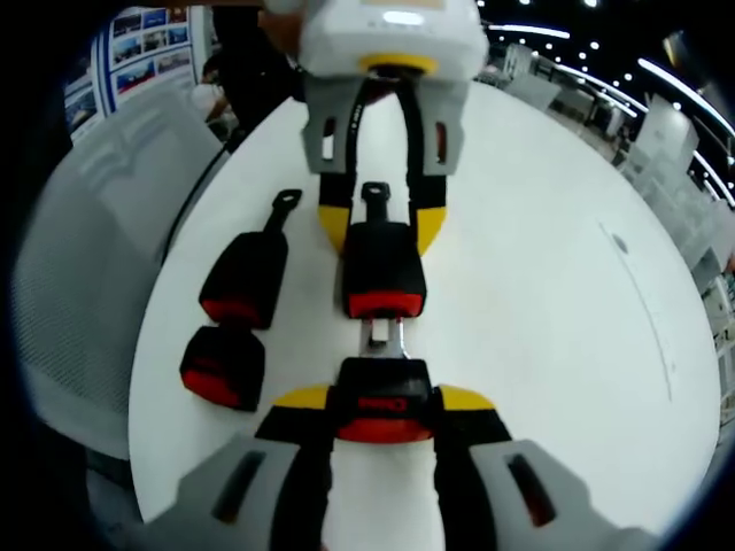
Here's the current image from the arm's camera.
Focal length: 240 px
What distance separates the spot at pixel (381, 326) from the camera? approx. 0.148 m
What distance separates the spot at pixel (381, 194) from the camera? approx. 0.223 m
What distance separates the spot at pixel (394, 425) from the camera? approx. 0.103 m
